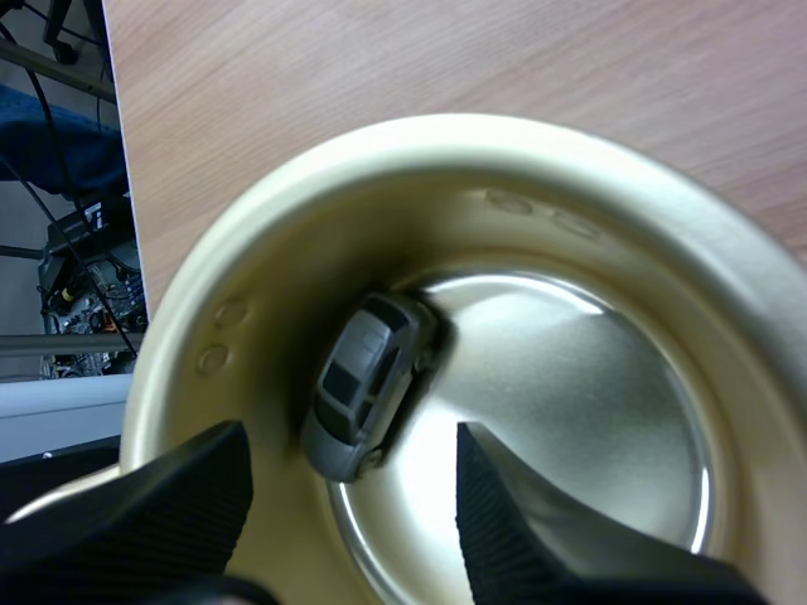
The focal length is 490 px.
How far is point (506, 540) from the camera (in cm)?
8.1
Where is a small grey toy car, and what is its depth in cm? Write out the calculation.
Location: (382, 349)
Endpoints: (321, 473), (411, 298)
Span in the image = sqrt((411 - 321)**2 + (473 - 298)**2) = 197 px
True span ~ 6.5 cm
Depth = focal length * true span / span in the image = 490 * 6.5 / 197 = 16.2 cm
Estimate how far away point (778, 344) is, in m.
0.07
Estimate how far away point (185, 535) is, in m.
0.09
